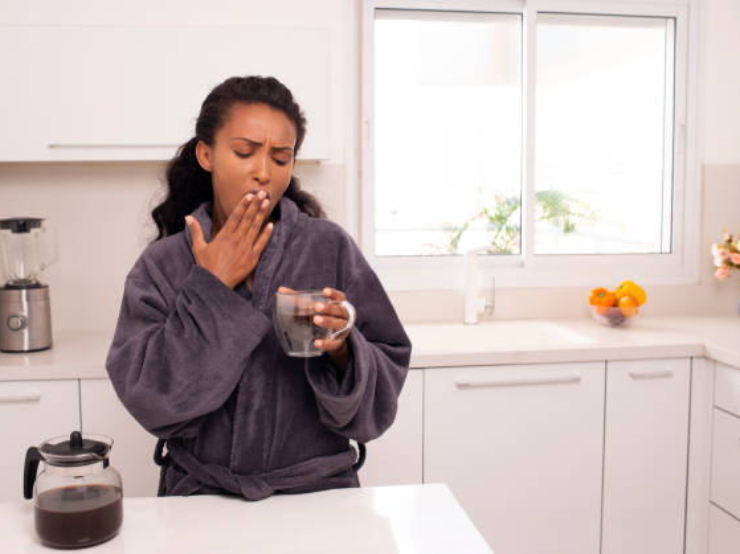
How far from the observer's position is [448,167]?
2920mm

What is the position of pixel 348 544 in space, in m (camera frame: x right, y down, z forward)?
(-0.03, 0.37, 1.04)

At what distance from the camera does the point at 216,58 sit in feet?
7.65

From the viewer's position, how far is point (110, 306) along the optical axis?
2.66 meters

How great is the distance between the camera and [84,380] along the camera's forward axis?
213 cm

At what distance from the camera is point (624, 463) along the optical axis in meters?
2.37

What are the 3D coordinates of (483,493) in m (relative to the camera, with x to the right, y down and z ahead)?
(0.35, 0.67, 2.31)

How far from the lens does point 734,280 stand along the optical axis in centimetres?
302

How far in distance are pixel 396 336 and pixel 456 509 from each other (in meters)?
0.32

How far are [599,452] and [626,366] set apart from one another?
0.93 feet

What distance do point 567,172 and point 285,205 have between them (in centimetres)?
188

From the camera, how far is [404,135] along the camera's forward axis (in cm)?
288

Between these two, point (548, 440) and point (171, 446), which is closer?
point (171, 446)

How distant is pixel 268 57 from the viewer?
2.35 metres

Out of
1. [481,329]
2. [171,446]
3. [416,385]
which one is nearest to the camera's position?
[171,446]

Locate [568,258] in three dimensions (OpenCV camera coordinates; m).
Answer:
(0.78, -0.07, 2.97)

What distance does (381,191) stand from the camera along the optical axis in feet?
9.46

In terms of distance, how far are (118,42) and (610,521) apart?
7.03 ft

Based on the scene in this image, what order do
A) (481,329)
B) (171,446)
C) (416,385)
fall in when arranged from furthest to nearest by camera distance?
(481,329) > (416,385) > (171,446)

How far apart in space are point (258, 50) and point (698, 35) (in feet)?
5.72

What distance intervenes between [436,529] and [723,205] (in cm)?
240

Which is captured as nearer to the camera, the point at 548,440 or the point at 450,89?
the point at 548,440

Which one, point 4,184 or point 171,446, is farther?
point 4,184
